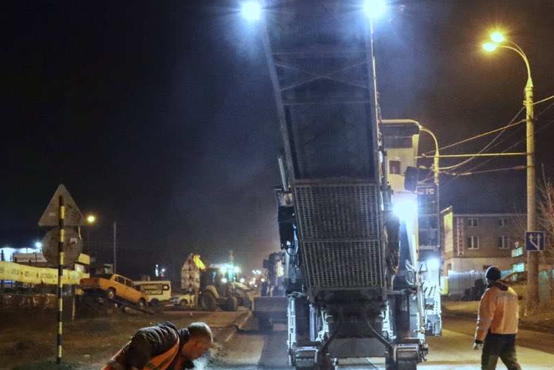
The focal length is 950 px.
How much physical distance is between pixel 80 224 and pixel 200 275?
35.1 m

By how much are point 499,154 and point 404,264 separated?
1602 cm

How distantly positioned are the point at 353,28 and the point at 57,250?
7.36 metres

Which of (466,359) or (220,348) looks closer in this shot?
(466,359)

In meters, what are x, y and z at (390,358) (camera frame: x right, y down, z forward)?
(1.72, 2.63, 14.30)

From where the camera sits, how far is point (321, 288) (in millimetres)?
13813

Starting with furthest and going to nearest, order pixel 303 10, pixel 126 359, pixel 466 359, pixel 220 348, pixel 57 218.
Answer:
pixel 220 348, pixel 466 359, pixel 57 218, pixel 303 10, pixel 126 359

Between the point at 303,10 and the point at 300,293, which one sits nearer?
the point at 303,10

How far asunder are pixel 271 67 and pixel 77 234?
6.65m

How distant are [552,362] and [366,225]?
6.56 m

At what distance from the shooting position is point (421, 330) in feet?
51.6

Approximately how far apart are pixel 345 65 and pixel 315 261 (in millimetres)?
3332

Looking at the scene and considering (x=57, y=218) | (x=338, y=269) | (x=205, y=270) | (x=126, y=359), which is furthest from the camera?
(x=205, y=270)

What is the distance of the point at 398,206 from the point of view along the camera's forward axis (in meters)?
15.0

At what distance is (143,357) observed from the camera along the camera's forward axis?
21.8ft

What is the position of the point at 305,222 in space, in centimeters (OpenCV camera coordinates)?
(40, 52, 1309)

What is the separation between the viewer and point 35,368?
16.1 meters

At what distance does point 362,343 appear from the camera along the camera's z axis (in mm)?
14361

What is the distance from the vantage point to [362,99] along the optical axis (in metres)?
11.7

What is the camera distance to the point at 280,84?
38.0 feet

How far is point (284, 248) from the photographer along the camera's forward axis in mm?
14765

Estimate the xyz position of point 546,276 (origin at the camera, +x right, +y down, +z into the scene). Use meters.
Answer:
(11.45, 3.88, 39.81)
